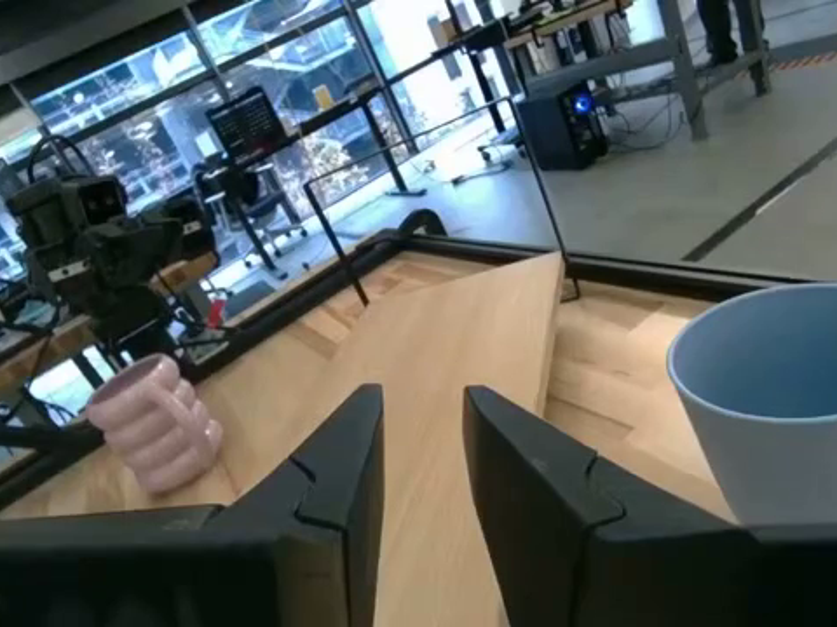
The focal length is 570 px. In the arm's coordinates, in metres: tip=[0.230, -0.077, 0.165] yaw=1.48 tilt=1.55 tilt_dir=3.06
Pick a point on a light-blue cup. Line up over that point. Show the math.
Light-blue cup: pixel (806, 364)
Going straight down, the gripper lands: below the picture
Error right in the picture ≈ 0.124 m
Error up in the picture ≈ 0.107 m
Picture right, in the arm's axes = (cos(yaw), sin(yaw)) = (cos(1.48), sin(1.48)) = (0.091, 0.996)
Picture up, in the arm's axes = (-sin(yaw), cos(yaw)) = (-0.996, 0.091)
Move = error right × picture right + error up × picture up = 0.124 × (0.091, 0.996) + 0.107 × (-0.996, 0.091) = (-0.095, 0.133) m
Goal = tip + move = (0.230, -0.077) + (-0.095, 0.133) = (0.135, 0.056) m
Length of the move = √((-0.095)² + 0.133²) = 0.163 m
Lined up to begin with (within 0.02 m)? 0.163 ≥ 0.02, so no
